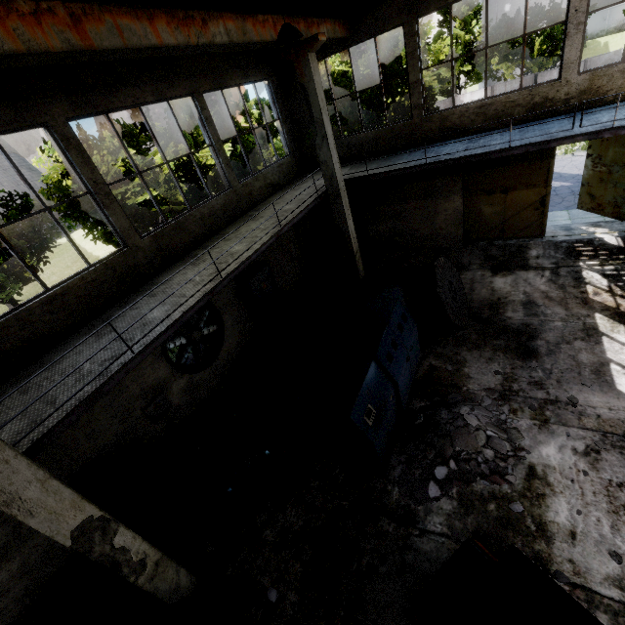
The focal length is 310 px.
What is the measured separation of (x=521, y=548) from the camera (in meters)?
4.91

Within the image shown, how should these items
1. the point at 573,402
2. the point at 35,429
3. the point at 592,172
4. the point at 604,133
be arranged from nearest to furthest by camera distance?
the point at 35,429, the point at 573,402, the point at 604,133, the point at 592,172

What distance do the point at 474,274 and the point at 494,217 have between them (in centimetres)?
284

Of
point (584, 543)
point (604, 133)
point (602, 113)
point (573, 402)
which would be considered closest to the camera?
point (584, 543)

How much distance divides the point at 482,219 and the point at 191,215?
10.7 m

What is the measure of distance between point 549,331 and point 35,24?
11.0m

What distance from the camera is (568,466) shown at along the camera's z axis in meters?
5.62

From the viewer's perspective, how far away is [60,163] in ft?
40.2

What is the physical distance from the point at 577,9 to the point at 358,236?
30.0ft

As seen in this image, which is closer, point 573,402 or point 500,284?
point 573,402

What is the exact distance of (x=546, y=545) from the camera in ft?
15.9

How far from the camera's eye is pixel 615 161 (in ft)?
34.9

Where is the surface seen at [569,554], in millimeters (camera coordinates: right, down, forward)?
(3876, 3641, 4707)

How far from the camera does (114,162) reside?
1258cm

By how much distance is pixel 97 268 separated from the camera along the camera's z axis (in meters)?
6.79

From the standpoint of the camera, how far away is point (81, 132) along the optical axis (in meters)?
14.5

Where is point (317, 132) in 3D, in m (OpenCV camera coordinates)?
(0.16, -5.35, 9.28)

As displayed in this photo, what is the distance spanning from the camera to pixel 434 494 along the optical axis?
5863 mm

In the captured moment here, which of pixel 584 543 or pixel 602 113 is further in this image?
pixel 602 113

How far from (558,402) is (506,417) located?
1104mm

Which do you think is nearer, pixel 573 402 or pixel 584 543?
pixel 584 543

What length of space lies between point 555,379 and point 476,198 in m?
7.65

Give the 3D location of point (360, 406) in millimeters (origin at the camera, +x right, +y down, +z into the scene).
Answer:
(924, 1801, 5973)
